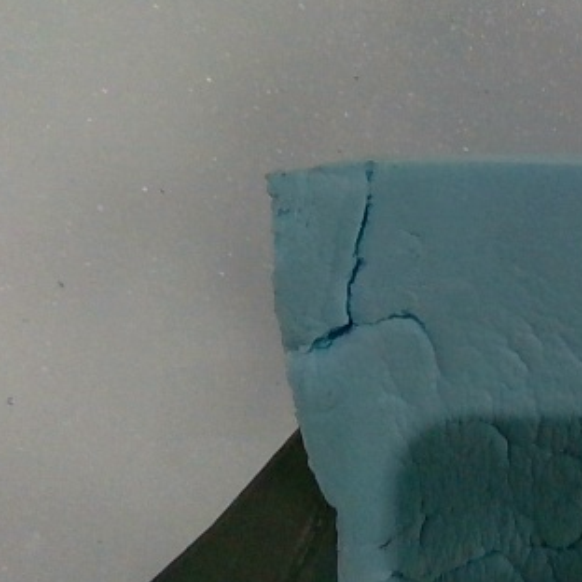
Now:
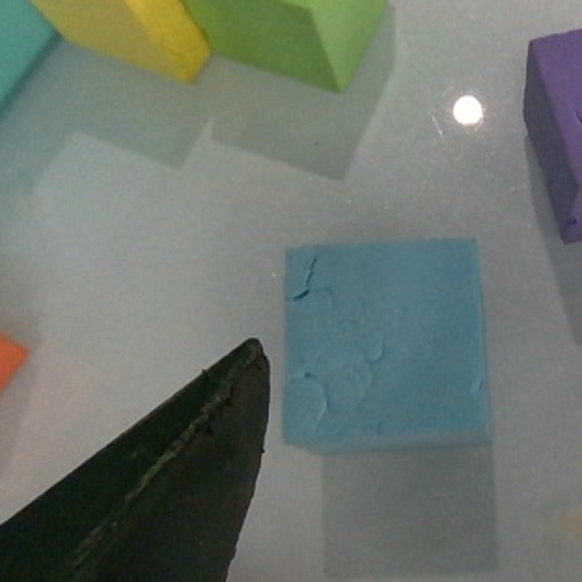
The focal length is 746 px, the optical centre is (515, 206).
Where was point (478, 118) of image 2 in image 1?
out of view
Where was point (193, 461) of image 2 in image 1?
on the gripper
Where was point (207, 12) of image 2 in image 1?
out of view
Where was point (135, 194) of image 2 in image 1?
out of view
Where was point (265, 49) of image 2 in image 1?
out of view
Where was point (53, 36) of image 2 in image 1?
out of view
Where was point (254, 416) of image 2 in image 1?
on the gripper
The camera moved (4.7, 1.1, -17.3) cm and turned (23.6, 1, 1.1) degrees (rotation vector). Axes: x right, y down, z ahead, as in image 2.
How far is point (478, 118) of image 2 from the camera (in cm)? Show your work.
In image 1: out of view, so can't triangulate
Depth by eye ≈ 31.3 cm
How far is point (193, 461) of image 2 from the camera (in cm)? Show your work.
In image 1: it moves with the camera, so can't triangulate
Depth by eye ≈ 7.8 cm
